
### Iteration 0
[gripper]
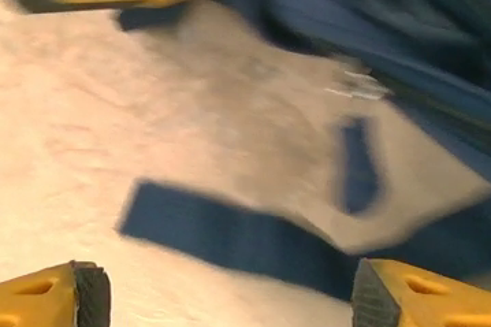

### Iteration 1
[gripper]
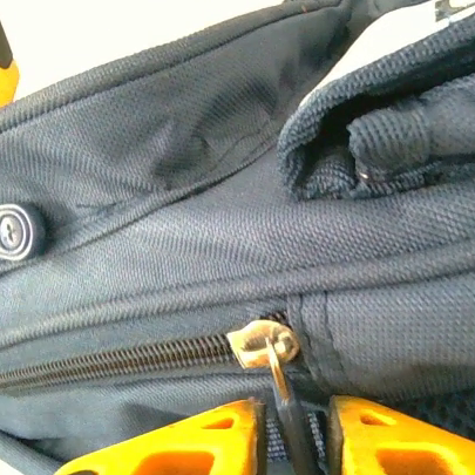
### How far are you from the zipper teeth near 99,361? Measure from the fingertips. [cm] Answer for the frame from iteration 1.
4.9

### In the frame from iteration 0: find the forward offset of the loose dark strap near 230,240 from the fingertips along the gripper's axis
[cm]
9.6

